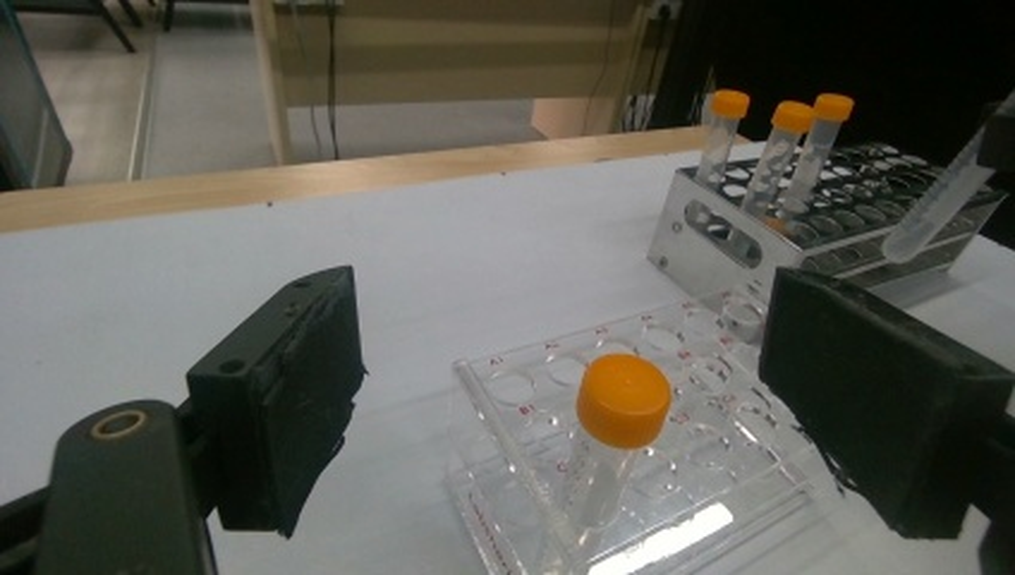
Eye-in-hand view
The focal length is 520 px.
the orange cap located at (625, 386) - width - 1.9 cm
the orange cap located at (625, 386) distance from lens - 12.0 cm
